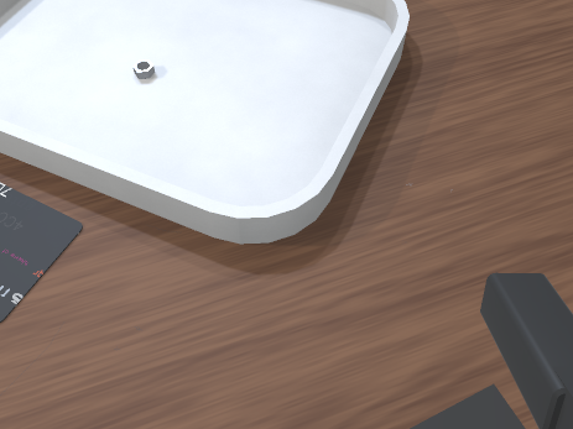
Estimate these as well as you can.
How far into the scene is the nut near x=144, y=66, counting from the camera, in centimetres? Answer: Estimated at 31.5 cm.
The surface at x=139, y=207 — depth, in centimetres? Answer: I'd say 26.8 cm.
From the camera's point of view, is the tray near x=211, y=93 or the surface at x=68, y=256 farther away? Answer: The tray near x=211, y=93, I'd say.
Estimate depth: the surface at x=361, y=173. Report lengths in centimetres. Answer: Approximately 28.1 cm.
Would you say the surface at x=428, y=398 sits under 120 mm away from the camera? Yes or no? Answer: no
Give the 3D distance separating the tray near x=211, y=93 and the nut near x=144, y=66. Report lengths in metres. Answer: ~0.042 m
